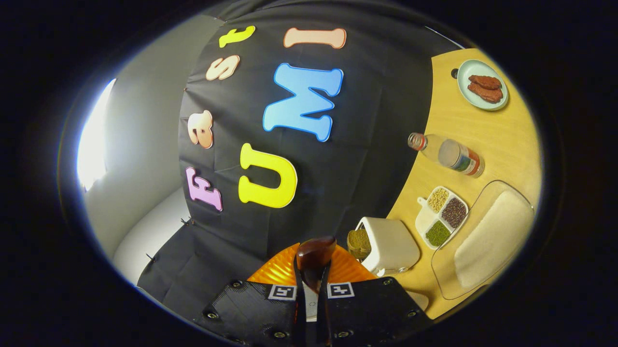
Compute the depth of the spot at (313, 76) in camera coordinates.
482 mm
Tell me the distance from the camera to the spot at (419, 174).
465 mm
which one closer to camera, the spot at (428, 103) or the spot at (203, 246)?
the spot at (428, 103)
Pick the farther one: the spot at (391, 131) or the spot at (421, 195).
the spot at (391, 131)
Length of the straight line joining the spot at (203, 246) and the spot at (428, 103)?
1518 mm
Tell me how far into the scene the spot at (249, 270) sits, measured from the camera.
716 mm
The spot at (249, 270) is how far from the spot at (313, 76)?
1180 mm
